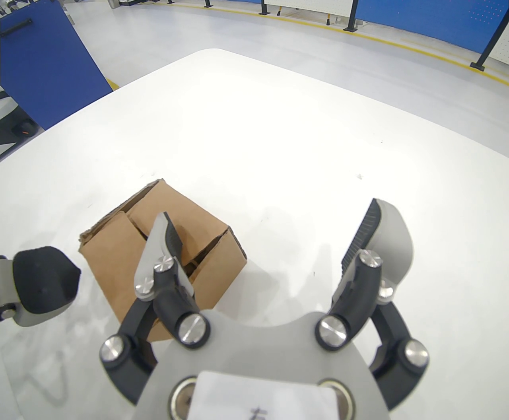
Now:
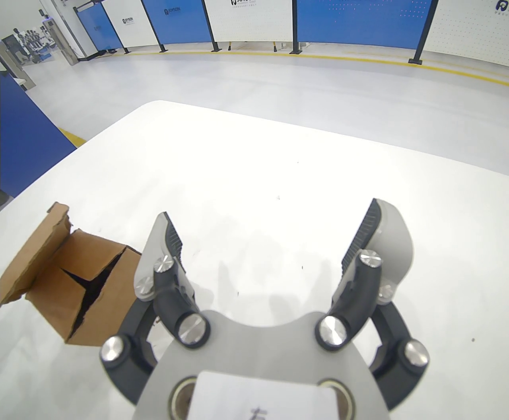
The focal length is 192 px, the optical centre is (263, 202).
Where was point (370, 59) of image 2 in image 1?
[430, 53]
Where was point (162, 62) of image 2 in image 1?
[206, 18]
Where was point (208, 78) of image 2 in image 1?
[252, 43]
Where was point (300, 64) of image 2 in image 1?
[353, 43]
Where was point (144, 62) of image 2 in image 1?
[186, 15]
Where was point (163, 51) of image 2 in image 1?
[208, 6]
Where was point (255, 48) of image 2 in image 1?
[306, 18]
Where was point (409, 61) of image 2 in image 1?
[471, 65]
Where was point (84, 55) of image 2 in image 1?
[126, 0]
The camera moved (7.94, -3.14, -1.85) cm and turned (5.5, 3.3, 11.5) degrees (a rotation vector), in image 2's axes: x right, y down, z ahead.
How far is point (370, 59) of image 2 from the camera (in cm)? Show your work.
In image 1: (430, 53)
Lens distortion: too large to triangulate
Estimated depth ≈ 225.1 cm
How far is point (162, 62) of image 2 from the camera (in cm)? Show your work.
In image 1: (206, 18)
Lens distortion: too large to triangulate
Estimated depth ≈ 332.4 cm
